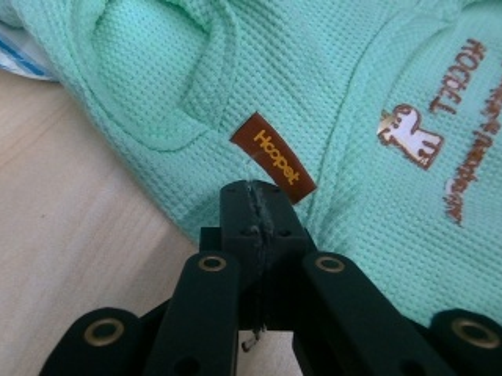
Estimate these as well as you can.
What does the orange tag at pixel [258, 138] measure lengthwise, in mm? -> 30 millimeters.
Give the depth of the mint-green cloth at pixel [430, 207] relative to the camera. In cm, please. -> 11.8 centimeters.
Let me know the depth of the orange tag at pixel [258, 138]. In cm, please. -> 10.8 centimeters.
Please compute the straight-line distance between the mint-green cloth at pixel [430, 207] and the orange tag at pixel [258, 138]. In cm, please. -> 6.6 centimeters.
